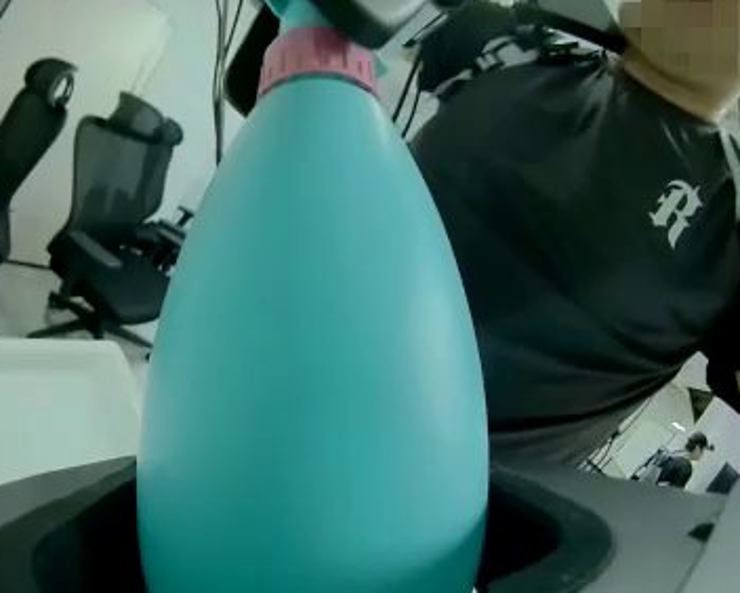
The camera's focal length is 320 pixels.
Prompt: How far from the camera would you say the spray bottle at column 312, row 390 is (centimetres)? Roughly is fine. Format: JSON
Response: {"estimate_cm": 6}

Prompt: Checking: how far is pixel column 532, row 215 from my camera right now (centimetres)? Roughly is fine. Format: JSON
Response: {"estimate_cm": 22}

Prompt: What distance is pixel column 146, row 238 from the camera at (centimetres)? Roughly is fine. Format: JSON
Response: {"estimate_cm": 147}

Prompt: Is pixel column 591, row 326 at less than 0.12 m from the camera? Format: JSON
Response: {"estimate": false}

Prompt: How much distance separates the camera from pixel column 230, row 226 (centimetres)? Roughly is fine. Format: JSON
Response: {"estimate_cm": 7}

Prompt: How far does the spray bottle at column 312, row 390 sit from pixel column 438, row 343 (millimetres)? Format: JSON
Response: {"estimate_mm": 30}

